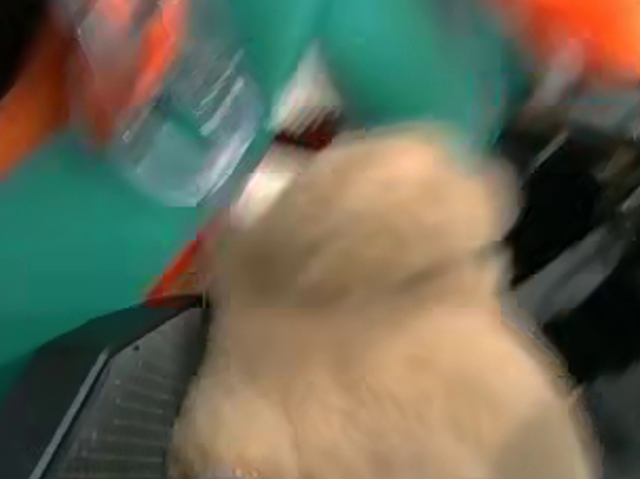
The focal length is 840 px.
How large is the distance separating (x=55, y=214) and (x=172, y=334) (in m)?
0.019

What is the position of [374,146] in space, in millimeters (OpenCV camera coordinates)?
(7, -12, 111)

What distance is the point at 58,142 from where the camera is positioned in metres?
0.096

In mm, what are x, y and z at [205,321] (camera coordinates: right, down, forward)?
(-13, 10, 103)

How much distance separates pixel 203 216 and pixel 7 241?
2.3 centimetres

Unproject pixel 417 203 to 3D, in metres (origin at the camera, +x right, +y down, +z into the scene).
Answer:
(0.012, -0.004, 0.103)

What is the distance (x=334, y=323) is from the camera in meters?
0.099

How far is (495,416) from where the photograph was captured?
0.098m

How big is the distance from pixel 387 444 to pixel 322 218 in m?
0.028

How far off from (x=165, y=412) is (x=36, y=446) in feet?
0.072

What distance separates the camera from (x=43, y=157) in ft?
0.315

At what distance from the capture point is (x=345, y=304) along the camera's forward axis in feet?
0.327

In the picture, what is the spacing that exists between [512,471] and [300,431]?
0.026 m

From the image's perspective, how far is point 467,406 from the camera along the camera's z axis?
97 mm

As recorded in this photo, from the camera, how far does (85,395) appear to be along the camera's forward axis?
2.87 inches

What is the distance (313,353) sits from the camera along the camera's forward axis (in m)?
0.097

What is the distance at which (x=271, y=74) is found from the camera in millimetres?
105
